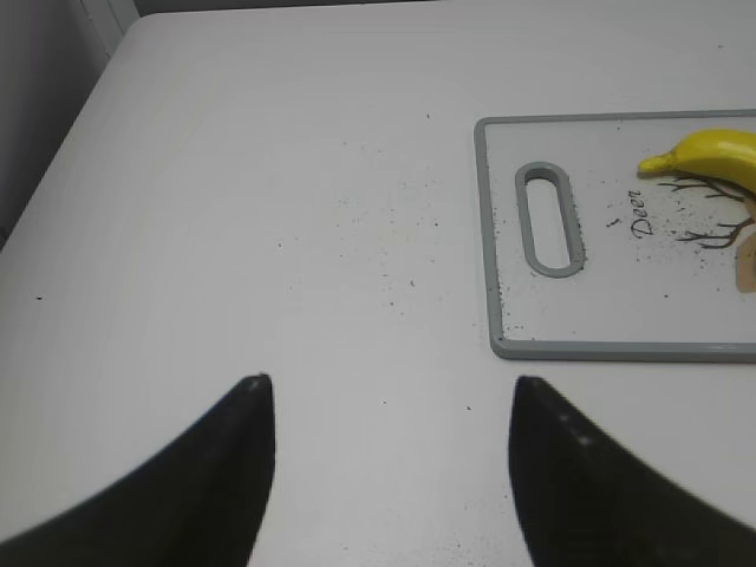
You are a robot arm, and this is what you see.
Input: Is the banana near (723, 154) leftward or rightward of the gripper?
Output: right
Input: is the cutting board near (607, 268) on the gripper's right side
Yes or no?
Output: yes
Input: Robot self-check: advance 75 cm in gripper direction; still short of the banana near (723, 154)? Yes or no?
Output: no
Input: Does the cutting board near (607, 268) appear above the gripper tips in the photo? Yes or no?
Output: yes
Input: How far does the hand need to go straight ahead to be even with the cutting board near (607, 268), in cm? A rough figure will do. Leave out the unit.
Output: 27
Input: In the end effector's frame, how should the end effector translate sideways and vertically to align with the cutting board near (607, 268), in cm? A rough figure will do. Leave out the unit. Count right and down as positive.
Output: [15, 7]
